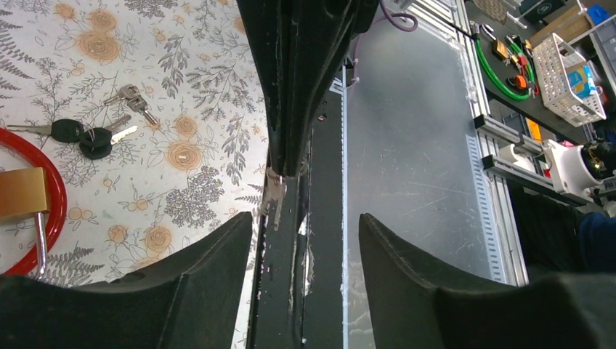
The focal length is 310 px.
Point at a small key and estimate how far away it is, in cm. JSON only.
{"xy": [137, 105], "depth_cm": 38.1}
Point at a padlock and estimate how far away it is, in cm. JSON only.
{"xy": [24, 198], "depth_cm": 28.1}
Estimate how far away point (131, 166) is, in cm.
35.5
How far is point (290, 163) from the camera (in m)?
0.144
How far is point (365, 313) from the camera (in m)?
0.431
